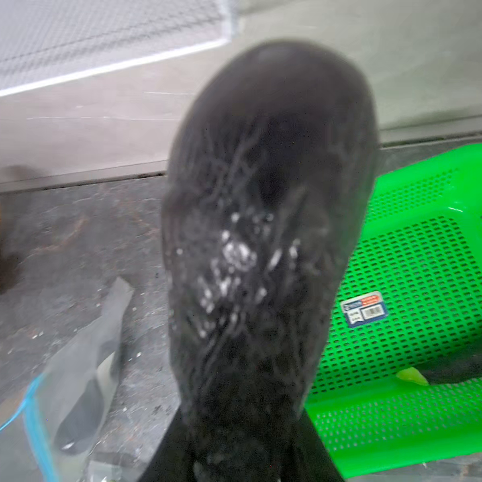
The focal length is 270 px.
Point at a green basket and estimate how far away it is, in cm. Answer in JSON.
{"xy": [478, 252], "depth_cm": 35.8}
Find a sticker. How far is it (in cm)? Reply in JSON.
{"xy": [363, 310], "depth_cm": 37.2}
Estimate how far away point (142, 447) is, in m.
0.403
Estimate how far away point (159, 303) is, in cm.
44.5
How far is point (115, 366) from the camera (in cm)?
43.7
